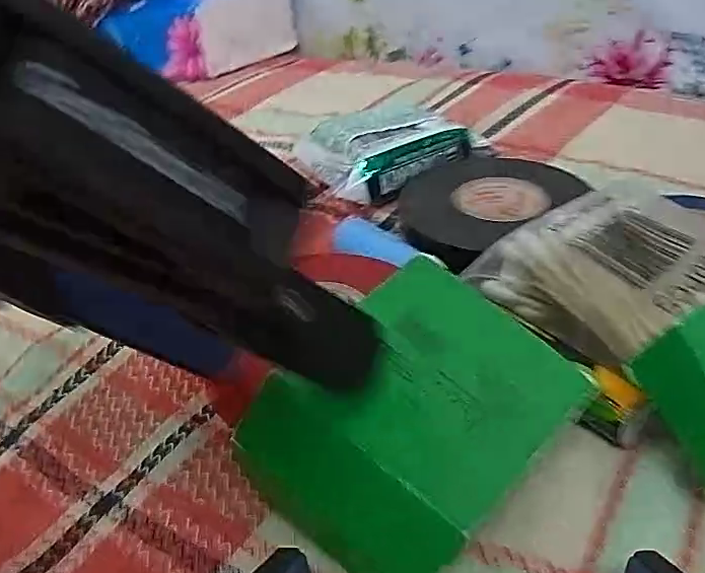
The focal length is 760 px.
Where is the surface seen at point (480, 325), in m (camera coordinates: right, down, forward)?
(0.029, 0.009, 0.173)

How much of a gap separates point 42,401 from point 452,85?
0.31 meters

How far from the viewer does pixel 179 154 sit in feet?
0.32

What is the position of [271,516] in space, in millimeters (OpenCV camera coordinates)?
(-21, 56, 181)

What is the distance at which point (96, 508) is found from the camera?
0.19m

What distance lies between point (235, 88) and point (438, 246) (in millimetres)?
274

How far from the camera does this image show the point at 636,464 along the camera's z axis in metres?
0.18

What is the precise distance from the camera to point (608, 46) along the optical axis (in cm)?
44.5

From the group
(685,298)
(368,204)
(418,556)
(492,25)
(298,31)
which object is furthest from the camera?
(298,31)

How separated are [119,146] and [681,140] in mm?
330

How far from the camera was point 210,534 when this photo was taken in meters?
0.18

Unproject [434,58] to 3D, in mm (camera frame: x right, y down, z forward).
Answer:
(54, -163, 518)

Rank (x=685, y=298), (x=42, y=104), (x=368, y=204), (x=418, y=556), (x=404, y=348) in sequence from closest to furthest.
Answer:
(x=42, y=104), (x=418, y=556), (x=404, y=348), (x=685, y=298), (x=368, y=204)

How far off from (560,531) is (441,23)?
414mm

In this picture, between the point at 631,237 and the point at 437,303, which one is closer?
the point at 437,303

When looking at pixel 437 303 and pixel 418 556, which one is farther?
pixel 437 303

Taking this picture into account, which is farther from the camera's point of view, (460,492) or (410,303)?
(410,303)

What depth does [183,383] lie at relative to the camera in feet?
0.76

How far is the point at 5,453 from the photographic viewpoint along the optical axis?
0.689 feet

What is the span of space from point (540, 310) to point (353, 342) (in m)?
0.08

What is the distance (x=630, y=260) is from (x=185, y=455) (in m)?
0.14

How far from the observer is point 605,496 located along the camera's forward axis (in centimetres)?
17.3

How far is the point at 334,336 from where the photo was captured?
145mm
